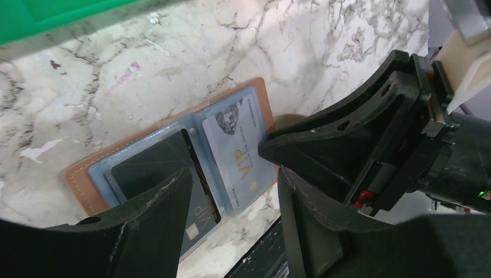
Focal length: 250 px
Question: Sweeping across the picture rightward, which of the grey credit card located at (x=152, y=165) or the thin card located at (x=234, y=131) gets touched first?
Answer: the grey credit card

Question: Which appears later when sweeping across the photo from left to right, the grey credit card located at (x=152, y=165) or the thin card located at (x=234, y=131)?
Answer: the thin card

